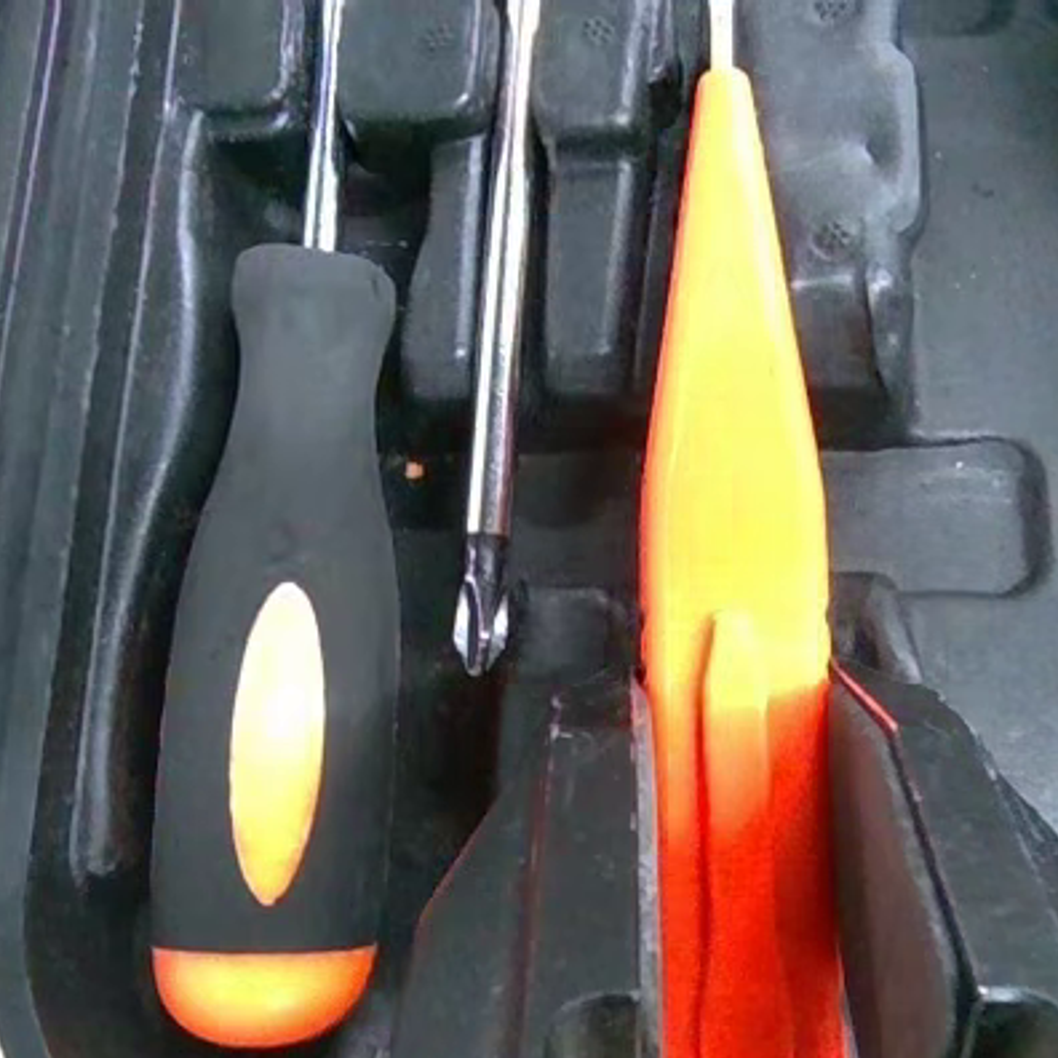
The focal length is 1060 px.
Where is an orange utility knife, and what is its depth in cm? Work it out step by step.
Location: (733, 482)
Opposite edges: (643, 617), (828, 610)
Apparent span = √((828 - 643)² + (617 - 610)²) = 185 px
Actual span ≈ 1.6 cm
Distance = focal length · actual span / apparent span = 1060 · 1.6 / 185 = 9.2 cm
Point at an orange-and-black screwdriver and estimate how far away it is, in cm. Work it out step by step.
Location: (276, 725)
Opposite edges: (200, 517), (387, 531)
Apparent span = √((387 - 200)² + (531 - 517)²) = 188 px
Actual span ≈ 1.8 cm
Distance = focal length · actual span / apparent span = 1060 · 1.8 / 188 = 10.1 cm
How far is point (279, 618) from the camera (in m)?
0.102
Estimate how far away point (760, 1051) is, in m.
0.085
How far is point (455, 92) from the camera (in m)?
0.114
